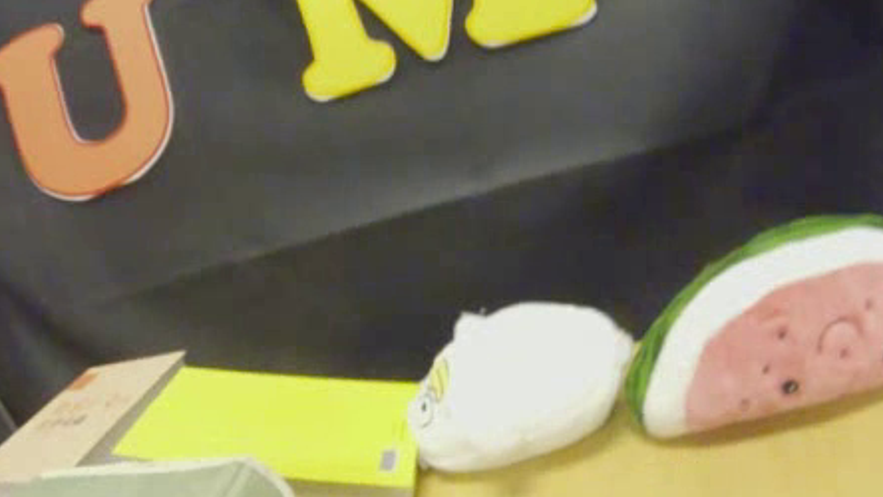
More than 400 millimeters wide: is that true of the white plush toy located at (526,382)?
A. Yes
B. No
B
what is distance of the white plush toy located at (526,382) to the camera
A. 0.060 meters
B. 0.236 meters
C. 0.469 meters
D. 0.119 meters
C
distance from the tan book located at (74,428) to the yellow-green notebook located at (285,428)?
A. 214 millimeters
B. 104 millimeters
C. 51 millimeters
A
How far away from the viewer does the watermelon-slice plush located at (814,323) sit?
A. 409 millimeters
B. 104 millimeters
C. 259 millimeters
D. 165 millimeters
A
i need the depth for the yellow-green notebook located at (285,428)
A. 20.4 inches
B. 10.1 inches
A
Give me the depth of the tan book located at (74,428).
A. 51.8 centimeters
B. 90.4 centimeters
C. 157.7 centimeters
A
